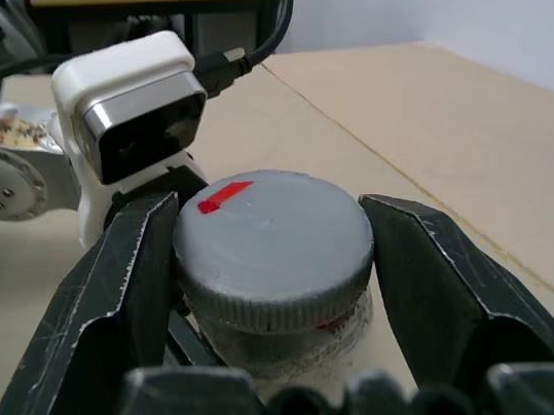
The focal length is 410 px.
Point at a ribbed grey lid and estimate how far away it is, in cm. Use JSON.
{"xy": [274, 241], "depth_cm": 9.1}
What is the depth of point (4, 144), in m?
0.21
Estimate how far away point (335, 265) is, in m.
0.09
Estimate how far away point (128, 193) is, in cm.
17.2
